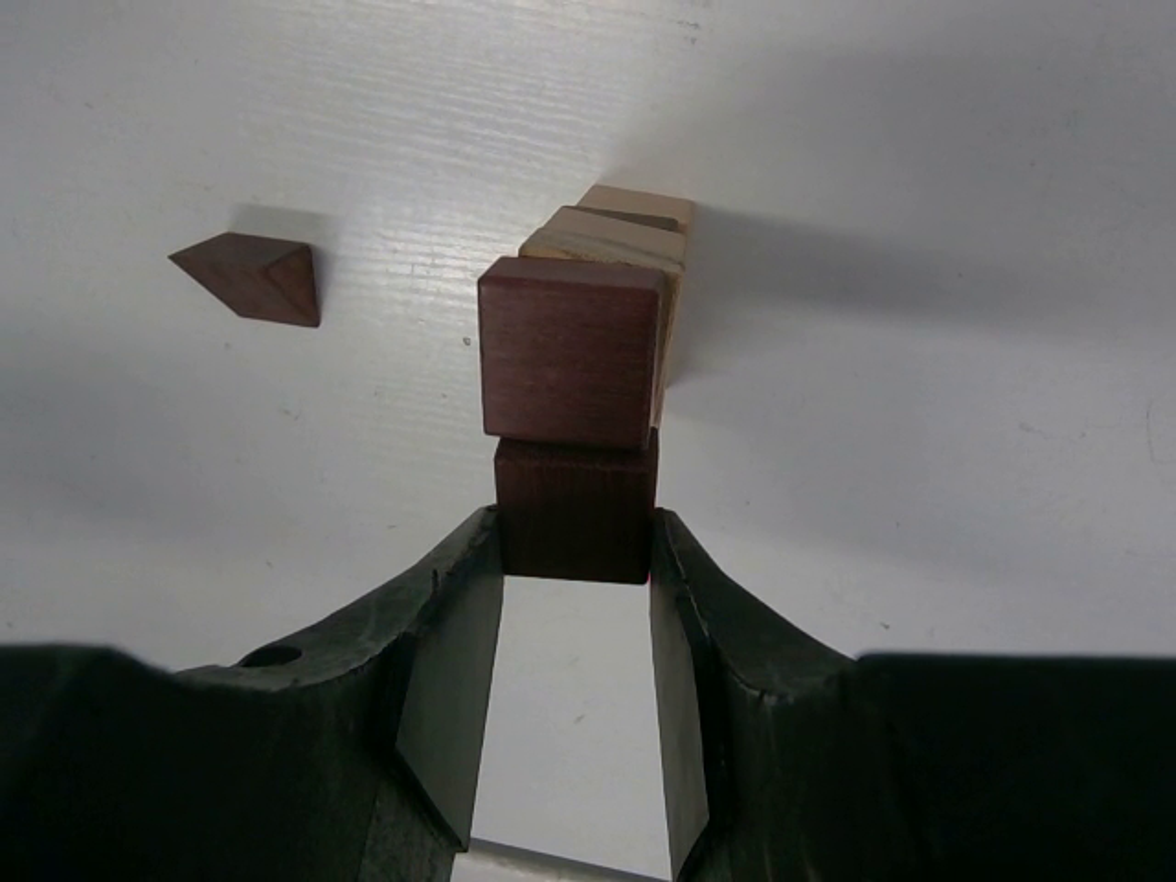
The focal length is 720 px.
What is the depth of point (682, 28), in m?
0.184
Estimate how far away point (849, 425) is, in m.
0.232
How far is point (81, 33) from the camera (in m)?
0.207
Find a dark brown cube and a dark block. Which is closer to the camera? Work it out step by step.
Dark brown cube: at (574, 504), depth ≈ 13.5 cm
Dark block: at (263, 276), depth ≈ 20.9 cm
Comparison: 13.5 < 20.9
Closer: dark brown cube
